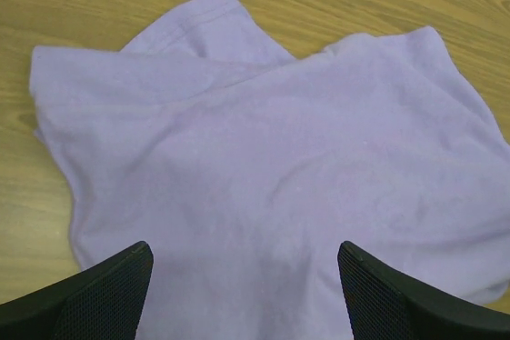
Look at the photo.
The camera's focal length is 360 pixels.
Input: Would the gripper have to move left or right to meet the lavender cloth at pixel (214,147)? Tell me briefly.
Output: Looks like left.
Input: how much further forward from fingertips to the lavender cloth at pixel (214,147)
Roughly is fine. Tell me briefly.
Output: 119 mm along the approach axis.
